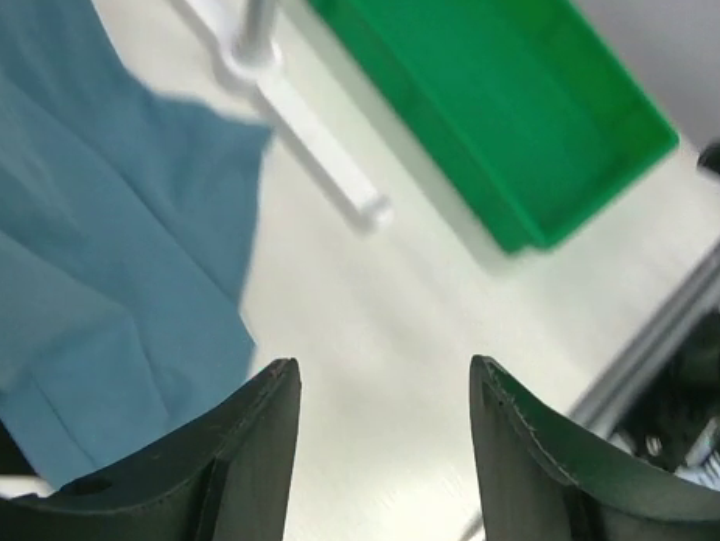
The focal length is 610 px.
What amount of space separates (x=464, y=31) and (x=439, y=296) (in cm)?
31.2

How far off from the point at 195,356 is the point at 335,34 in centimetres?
35.1

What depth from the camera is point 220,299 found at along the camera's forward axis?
0.435 metres

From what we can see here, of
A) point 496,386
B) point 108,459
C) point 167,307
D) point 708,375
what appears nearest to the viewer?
point 496,386

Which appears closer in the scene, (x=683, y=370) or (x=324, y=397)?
(x=324, y=397)

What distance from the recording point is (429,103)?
20.98 inches

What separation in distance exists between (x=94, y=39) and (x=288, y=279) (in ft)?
0.716

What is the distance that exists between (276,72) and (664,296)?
0.449m

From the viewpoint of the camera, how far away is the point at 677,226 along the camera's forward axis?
0.668 m

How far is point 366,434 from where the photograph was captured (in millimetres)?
469

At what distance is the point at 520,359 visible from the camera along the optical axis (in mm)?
539

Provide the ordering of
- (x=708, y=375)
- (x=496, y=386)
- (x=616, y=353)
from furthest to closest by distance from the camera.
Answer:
(x=616, y=353)
(x=708, y=375)
(x=496, y=386)

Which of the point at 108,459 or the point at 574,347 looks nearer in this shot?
the point at 108,459

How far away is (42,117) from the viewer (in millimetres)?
377

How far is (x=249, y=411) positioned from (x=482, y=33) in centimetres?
65.3

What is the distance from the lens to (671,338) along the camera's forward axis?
603 millimetres

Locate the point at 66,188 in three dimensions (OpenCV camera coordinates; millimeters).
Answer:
(-185, -51, 388)

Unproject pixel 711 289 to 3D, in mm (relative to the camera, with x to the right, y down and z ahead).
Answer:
(384, 21, 647)

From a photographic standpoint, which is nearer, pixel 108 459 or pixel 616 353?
pixel 108 459

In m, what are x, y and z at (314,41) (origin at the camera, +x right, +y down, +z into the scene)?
(-0.043, -0.221, 0.593)

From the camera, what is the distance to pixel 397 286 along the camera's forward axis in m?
0.526

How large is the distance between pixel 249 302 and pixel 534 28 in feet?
1.499

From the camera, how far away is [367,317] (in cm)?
50.6
